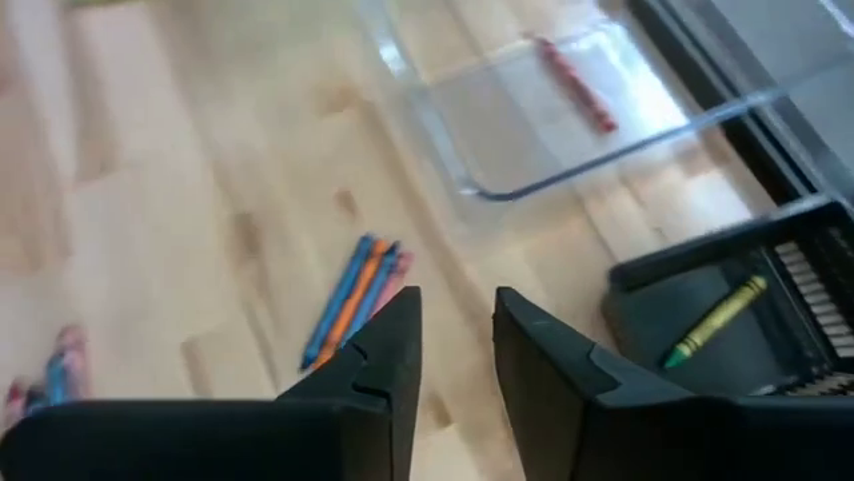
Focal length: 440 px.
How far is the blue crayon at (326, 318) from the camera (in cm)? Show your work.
Actual size ≈ 9.1 cm
Opposite edges: (301, 369), (370, 235)
Apparent size = √((370 − 301)² + (369 − 235)²) = 151 px
Distance from the camera = focal length × actual size / apparent size = 440 × 9.1 / 151 = 26.5 cm
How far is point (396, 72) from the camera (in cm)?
32.7
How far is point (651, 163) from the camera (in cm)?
31.4
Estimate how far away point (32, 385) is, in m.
0.248
